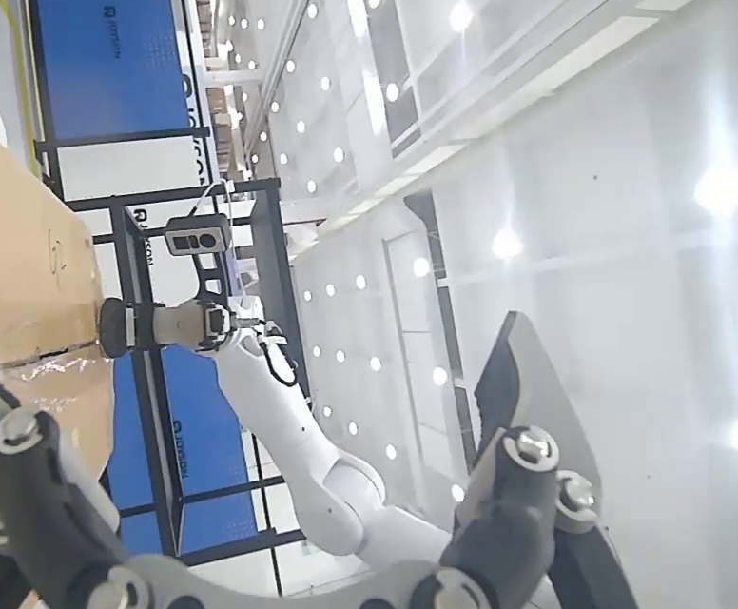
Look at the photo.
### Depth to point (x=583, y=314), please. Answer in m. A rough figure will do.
4.5m

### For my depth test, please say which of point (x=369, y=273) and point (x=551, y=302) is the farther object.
point (x=369, y=273)

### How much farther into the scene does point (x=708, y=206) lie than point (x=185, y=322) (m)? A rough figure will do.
3.4m

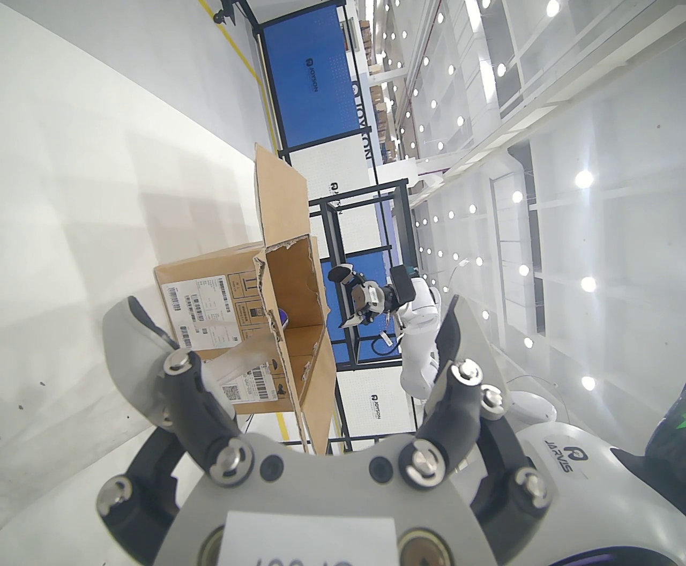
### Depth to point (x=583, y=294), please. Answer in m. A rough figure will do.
3.4m

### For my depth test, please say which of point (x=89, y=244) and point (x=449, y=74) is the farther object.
point (x=449, y=74)

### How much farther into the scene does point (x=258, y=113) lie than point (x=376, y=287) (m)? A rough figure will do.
2.1m

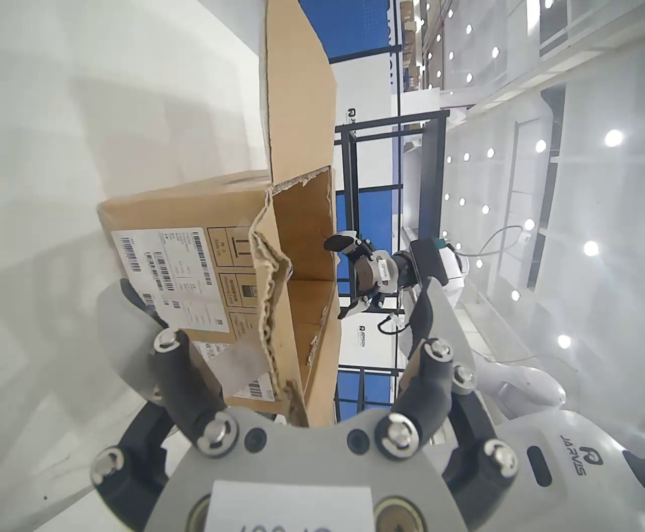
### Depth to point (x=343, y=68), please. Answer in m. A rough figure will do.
2.6m

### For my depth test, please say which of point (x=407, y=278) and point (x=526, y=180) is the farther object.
point (x=526, y=180)

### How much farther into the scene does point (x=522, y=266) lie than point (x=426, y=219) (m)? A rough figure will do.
3.1m

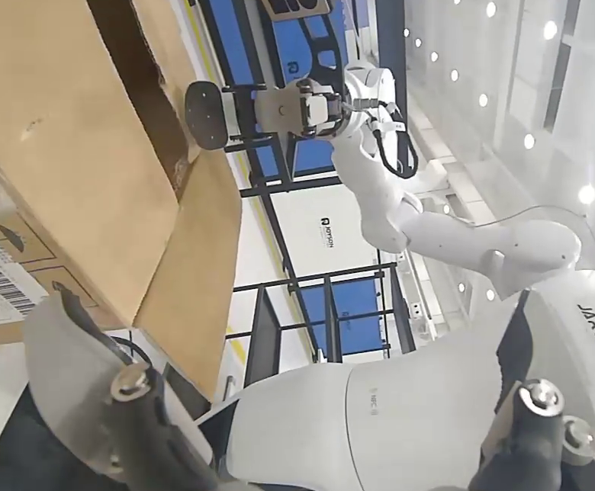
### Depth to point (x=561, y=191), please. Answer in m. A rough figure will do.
4.3m

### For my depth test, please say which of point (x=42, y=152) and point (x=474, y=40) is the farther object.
point (x=474, y=40)

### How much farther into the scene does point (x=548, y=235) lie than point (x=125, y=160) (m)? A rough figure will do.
0.3m

